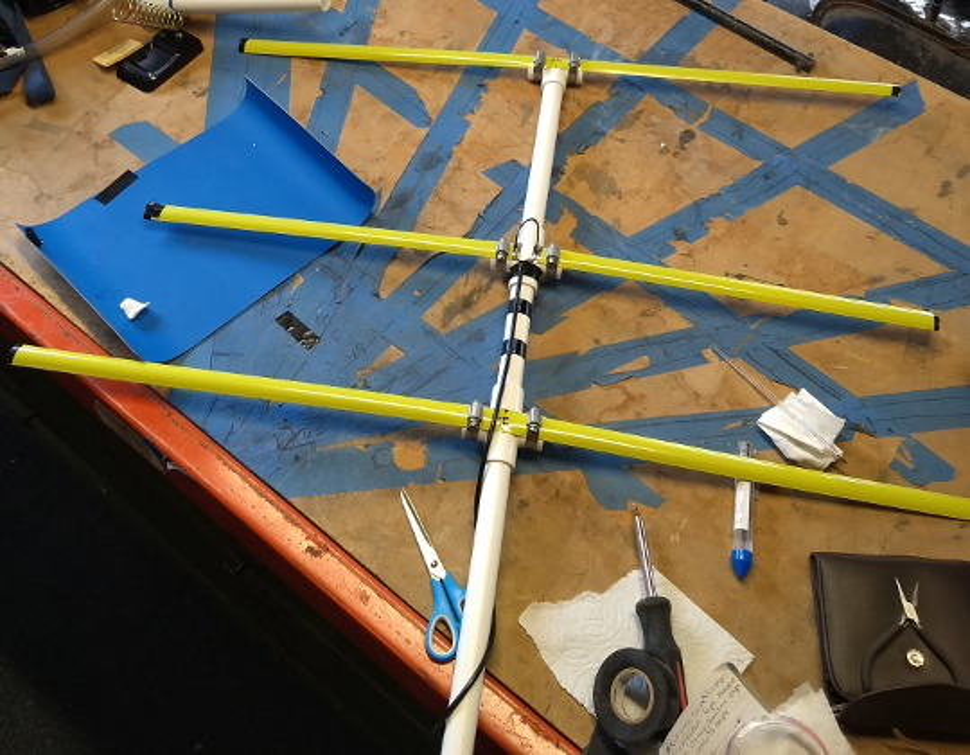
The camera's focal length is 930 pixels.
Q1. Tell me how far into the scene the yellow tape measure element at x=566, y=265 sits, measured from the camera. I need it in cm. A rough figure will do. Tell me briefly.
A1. Depth: 99 centimeters.

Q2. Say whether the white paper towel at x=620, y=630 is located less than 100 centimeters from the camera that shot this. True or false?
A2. True.

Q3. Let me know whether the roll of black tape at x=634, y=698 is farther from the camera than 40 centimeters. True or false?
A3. True.

